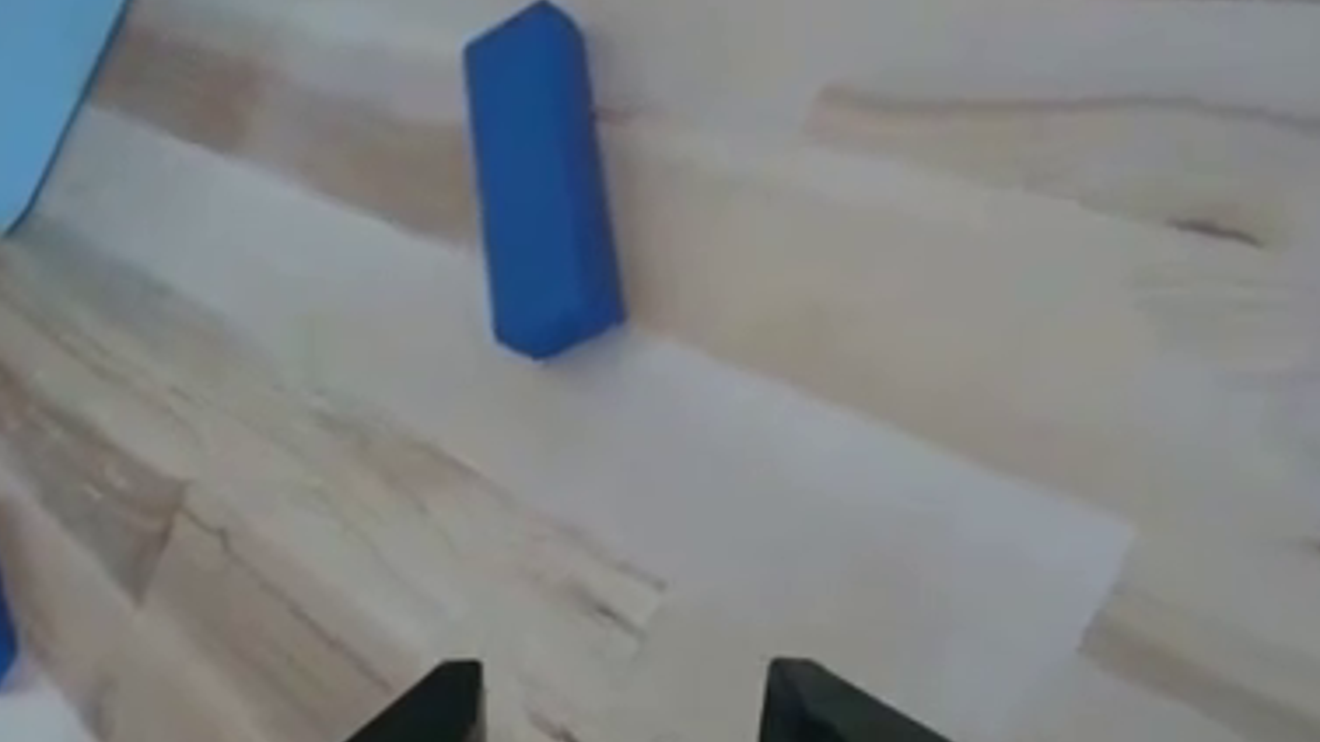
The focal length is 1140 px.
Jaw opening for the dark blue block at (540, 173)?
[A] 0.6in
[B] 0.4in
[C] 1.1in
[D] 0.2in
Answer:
C
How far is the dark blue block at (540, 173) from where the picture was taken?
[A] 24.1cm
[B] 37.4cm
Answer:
A
